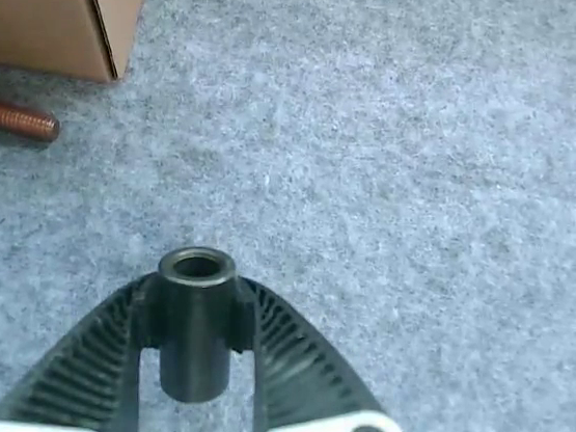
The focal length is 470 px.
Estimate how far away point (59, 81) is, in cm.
16.9
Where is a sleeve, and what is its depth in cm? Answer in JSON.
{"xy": [193, 333], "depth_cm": 10.9}
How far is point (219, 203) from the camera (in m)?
0.158
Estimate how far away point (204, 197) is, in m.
0.158
